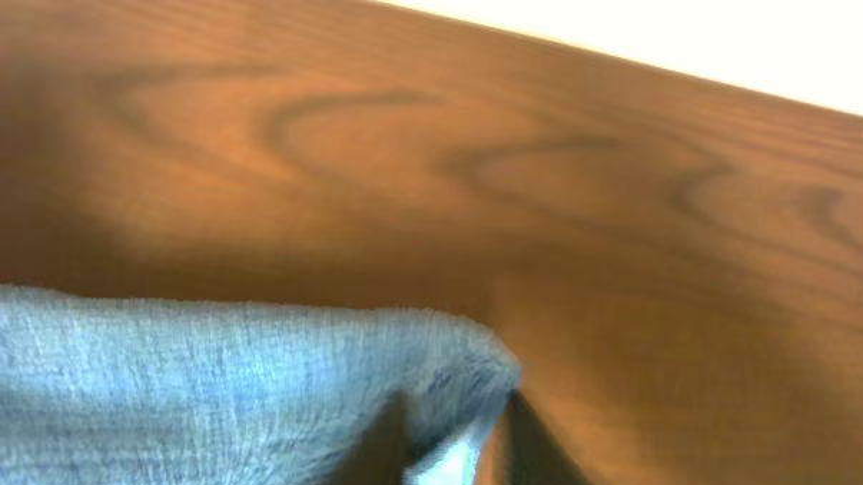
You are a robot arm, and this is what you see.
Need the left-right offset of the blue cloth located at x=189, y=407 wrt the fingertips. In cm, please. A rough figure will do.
left by 11
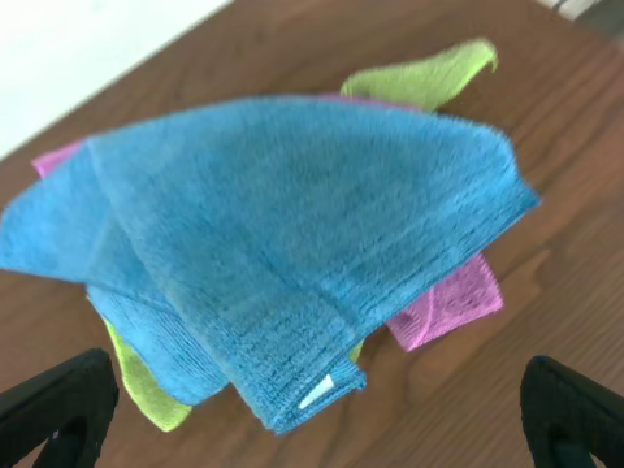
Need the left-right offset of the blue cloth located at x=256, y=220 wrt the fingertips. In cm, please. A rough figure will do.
left by 3
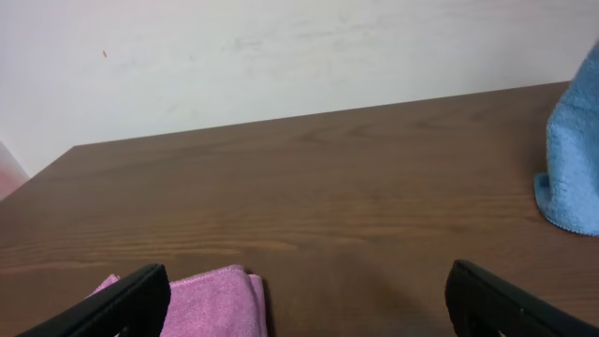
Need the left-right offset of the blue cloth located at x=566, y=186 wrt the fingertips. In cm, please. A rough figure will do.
right by 26
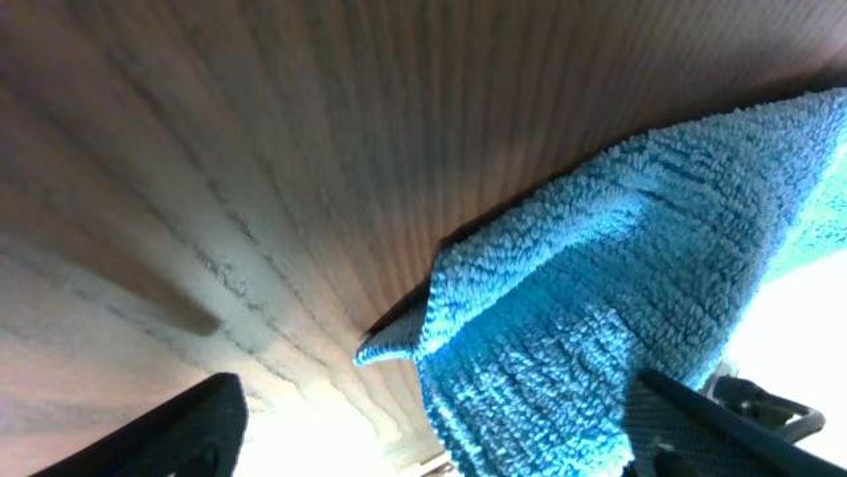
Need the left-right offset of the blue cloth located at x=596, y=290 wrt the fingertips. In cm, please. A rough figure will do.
right by 4
